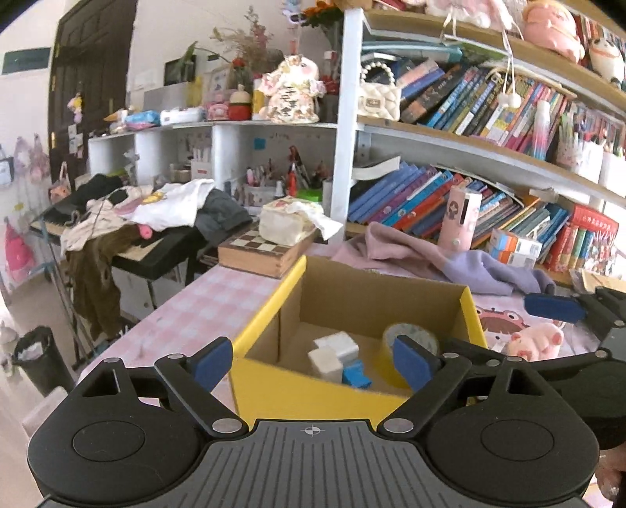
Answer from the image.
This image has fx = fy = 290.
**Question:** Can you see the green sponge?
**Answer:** Nope.

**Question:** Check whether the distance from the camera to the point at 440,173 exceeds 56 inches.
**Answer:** Nope.

